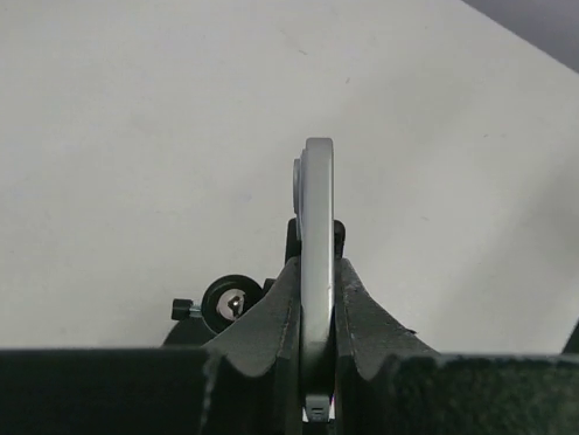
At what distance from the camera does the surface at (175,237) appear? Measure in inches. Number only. 15.5
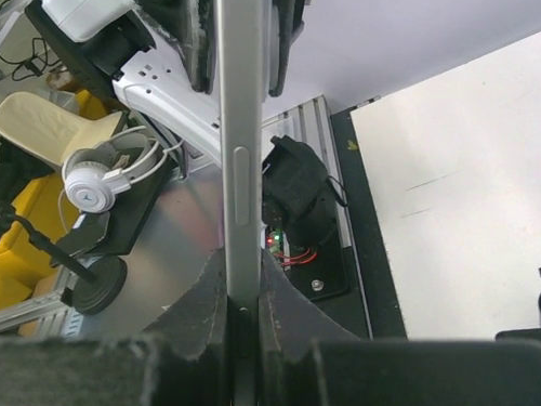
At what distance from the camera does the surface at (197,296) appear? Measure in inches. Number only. 3.9
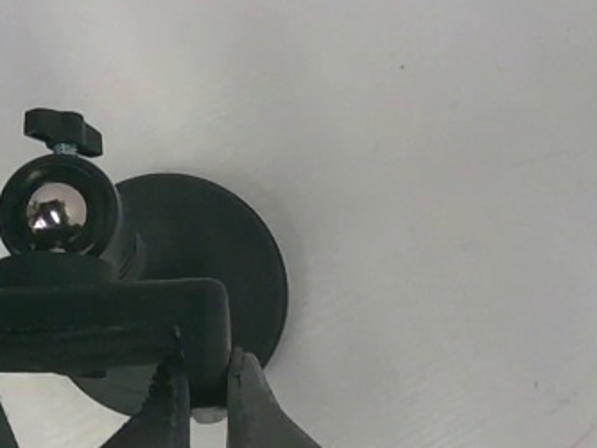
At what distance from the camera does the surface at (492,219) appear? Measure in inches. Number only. 12.8
